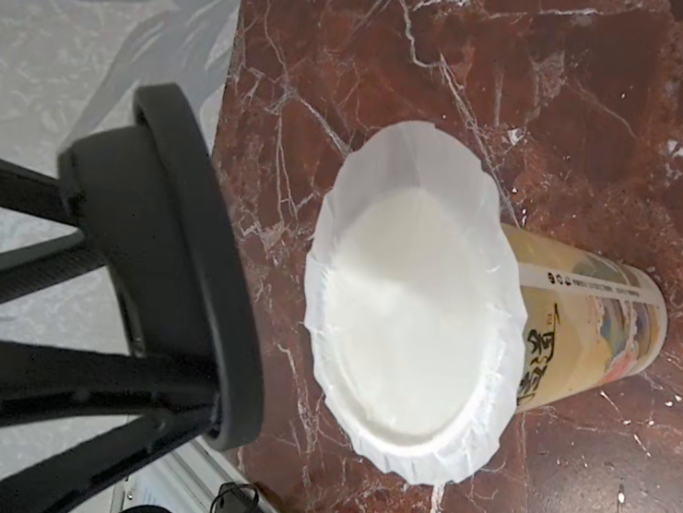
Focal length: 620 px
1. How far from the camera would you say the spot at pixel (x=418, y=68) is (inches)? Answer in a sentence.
The camera sees the spot at pixel (x=418, y=68) at a depth of 18.4 inches.
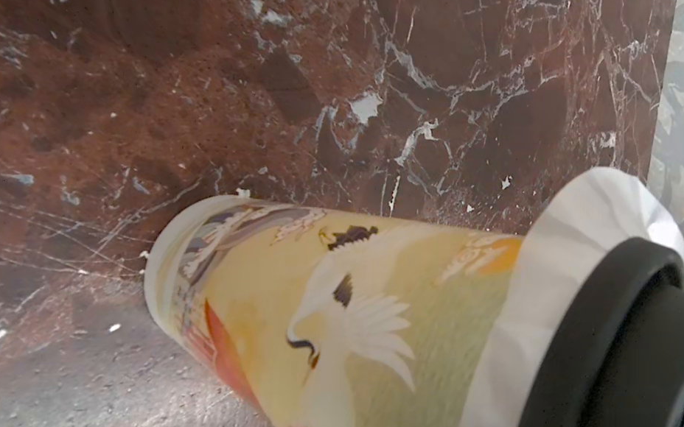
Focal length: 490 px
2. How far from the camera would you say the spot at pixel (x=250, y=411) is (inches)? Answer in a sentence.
The camera sees the spot at pixel (x=250, y=411) at a depth of 10.0 inches.
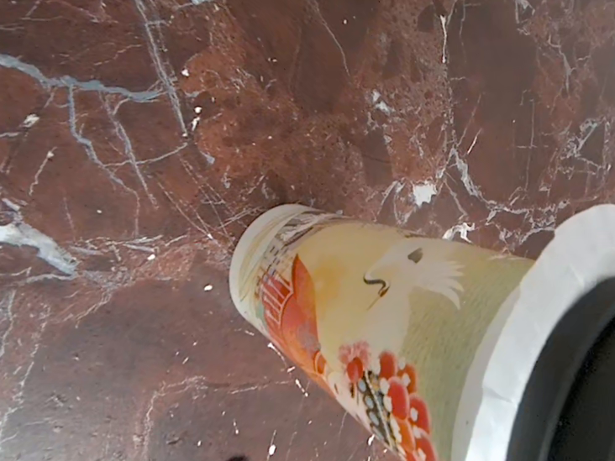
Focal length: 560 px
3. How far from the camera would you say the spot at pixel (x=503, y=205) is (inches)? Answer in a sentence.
The camera sees the spot at pixel (x=503, y=205) at a depth of 15.8 inches.
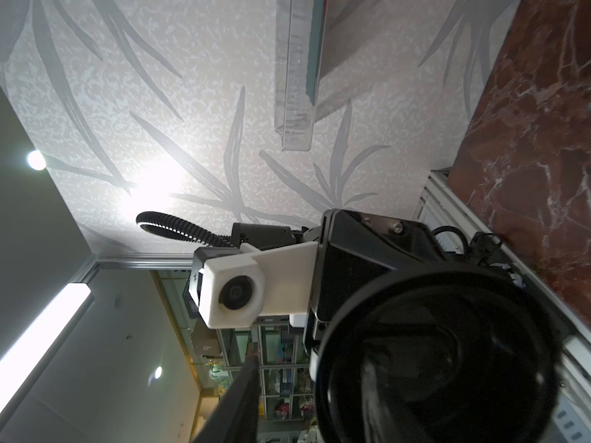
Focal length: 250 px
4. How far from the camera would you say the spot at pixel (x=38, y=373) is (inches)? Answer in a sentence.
The camera sees the spot at pixel (x=38, y=373) at a depth of 21.0 inches.
